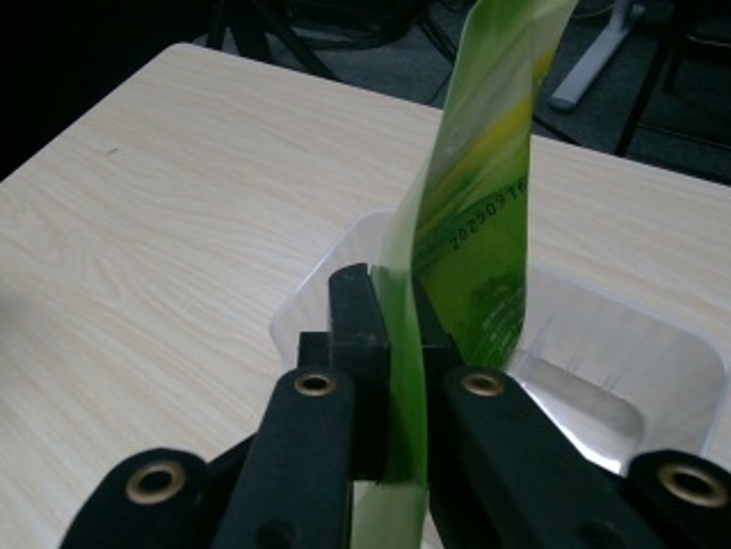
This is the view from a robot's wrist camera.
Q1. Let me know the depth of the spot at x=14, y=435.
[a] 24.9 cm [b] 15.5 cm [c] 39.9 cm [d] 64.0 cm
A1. c

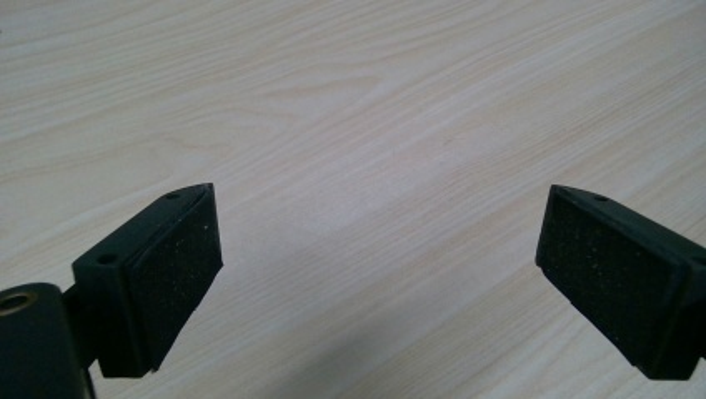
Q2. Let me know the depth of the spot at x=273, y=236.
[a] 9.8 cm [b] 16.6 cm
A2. b

